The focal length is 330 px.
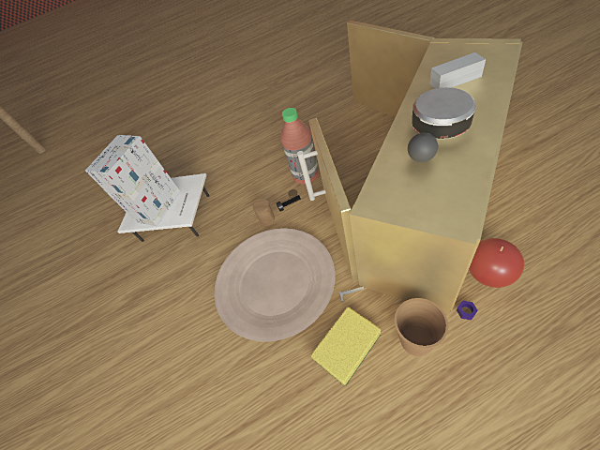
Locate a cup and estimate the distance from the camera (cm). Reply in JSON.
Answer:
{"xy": [420, 325], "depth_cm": 53.3}

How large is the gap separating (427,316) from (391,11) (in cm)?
118.3

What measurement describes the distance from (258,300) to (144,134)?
750mm

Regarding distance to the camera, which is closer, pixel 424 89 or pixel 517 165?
pixel 424 89

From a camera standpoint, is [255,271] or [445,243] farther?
[255,271]

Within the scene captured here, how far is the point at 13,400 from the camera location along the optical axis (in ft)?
1.995

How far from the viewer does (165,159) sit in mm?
959

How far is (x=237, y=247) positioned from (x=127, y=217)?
0.272 metres

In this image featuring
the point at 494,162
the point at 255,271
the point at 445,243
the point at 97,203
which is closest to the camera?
the point at 445,243

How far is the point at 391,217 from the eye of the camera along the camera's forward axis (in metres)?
0.420

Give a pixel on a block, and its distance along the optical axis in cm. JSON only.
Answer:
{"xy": [457, 71], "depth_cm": 53.1}

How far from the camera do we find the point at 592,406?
1.425 feet

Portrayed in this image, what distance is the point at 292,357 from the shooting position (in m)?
0.551

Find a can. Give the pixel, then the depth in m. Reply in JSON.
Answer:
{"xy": [443, 112], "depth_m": 0.466}

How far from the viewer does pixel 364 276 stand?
563 millimetres

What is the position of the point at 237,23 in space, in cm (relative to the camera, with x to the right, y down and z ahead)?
(-27.5, -88.6, 145.4)

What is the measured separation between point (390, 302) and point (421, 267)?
0.133 m

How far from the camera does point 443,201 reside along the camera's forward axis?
41.9 centimetres

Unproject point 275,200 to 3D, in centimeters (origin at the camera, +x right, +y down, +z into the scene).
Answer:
(-5.8, -5.8, 77.4)

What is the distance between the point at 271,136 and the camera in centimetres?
92.2

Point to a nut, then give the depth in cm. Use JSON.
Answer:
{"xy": [470, 307], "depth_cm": 53.4}
